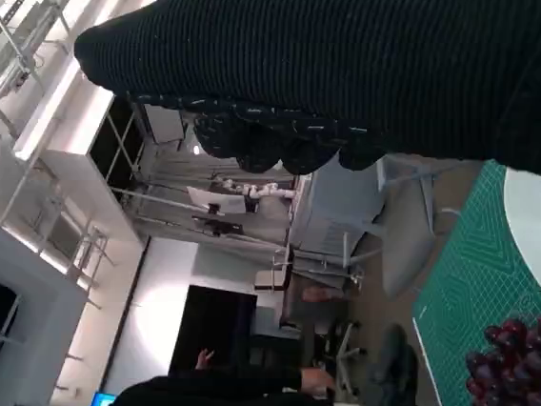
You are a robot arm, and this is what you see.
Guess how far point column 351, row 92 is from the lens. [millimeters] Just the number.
70

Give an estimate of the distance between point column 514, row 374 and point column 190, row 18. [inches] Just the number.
17.8

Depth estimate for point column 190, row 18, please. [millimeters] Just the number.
79

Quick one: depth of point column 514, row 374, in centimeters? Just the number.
38.5

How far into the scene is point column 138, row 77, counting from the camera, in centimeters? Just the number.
8.7

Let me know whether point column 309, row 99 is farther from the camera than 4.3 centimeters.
yes

